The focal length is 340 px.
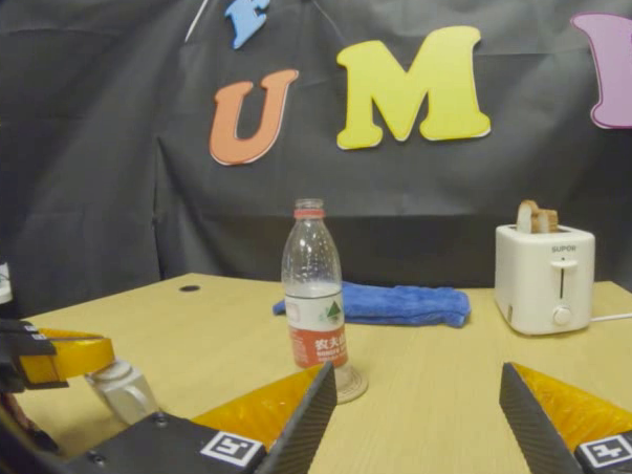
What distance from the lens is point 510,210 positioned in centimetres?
53.2

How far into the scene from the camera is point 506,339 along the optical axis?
384 mm

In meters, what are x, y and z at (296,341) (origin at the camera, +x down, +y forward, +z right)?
(0.112, 0.313, -0.024)

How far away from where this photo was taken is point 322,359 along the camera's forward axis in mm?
307

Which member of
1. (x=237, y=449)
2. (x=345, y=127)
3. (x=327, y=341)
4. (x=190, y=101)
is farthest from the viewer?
(x=190, y=101)

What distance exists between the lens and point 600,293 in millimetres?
435

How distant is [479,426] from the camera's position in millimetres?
224

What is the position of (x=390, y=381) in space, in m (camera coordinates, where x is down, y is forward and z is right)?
(0.181, 0.336, 0.071)

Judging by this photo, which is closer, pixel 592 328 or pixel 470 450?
pixel 470 450

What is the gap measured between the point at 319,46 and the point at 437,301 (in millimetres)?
773

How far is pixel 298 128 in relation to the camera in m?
0.790

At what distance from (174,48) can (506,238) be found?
56.44 inches

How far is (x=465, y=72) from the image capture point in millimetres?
550

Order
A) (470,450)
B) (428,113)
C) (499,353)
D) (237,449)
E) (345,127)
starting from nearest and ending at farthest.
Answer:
1. (237,449)
2. (470,450)
3. (499,353)
4. (428,113)
5. (345,127)

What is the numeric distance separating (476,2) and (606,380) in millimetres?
854

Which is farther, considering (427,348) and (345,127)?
(345,127)

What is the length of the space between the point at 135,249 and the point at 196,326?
697 mm

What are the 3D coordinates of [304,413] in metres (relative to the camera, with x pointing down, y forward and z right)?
(0.070, 0.106, -0.009)

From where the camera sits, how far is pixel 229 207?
0.916 m

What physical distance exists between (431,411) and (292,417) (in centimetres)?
23.0

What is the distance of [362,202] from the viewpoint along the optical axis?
0.694m

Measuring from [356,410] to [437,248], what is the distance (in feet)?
1.422
